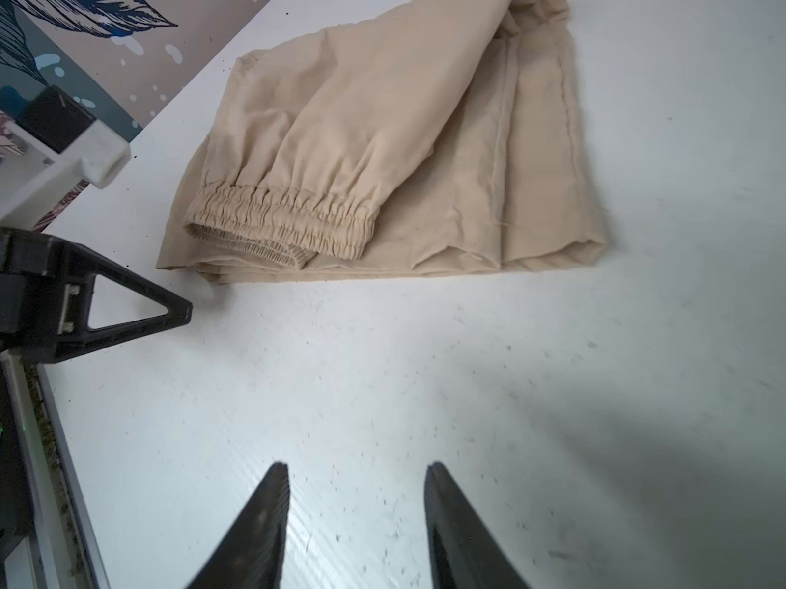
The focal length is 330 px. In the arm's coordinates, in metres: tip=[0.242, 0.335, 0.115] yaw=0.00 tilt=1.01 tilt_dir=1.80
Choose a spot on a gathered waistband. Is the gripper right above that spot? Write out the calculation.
Gathered waistband: pixel (280, 214)
Spot straight below the gripper: (420, 480)
Error right in the picture ≈ -0.081 m
Error up in the picture ≈ 0.165 m
Picture right, in the arm's axes = (cos(yaw), sin(yaw)) = (cos(0.00), sin(0.00)) = (1.000, 0.000)
Picture up, in the arm's axes = (-sin(yaw), cos(yaw)) = (0.000, 1.000)
Move = error right × picture right + error up × picture up = -0.081 × (1.000, 0.000) + 0.165 × (0.000, 1.000) = (-0.081, 0.165) m
New position = tip + move = (0.242, 0.335) + (-0.081, 0.165) = (0.161, 0.500) m
Distance to move = √((-0.081)² + 0.165²) = 0.184 m
Lined up (within 0.02 m)? 0.184 ≥ 0.02, so no
